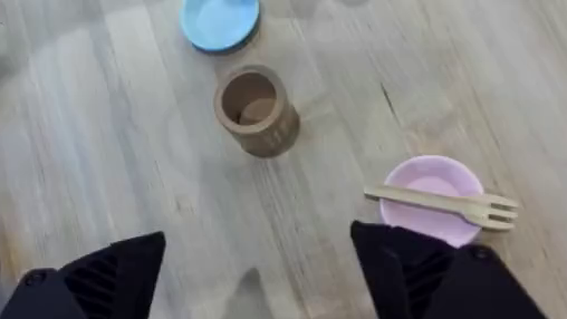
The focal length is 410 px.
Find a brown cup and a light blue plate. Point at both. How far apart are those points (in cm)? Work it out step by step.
Brown cup: at (251, 84), depth ≈ 33.6 cm
Light blue plate: at (219, 21), depth ≈ 39.6 cm
Offset across the image ≈ 8.3 cm
Depth offset = 39.6 − 33.6 = 6.0 cm
Distance = √(offset across the image² + depth offset²) = √(8.3² + 6.0²) = 10.2 cm
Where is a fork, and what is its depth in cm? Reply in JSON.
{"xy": [487, 210], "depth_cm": 30.7}
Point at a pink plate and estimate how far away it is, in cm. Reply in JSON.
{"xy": [436, 174], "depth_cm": 33.1}
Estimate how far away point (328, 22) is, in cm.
37.7
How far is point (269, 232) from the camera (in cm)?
35.6
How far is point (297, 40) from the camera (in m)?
0.381
